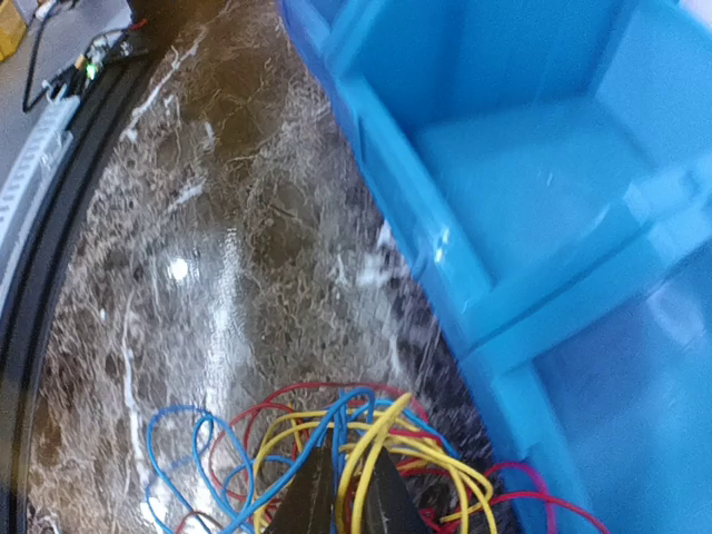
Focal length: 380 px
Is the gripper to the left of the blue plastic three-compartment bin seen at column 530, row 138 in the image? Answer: Yes.
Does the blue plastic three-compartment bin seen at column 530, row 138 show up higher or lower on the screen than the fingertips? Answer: Higher.
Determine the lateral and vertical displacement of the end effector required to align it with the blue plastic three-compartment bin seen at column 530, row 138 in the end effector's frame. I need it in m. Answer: Right 0.120 meters, then up 0.069 meters.
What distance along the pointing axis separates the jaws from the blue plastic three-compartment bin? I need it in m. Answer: Around 0.175 meters.
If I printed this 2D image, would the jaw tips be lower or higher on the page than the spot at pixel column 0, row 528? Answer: Higher.
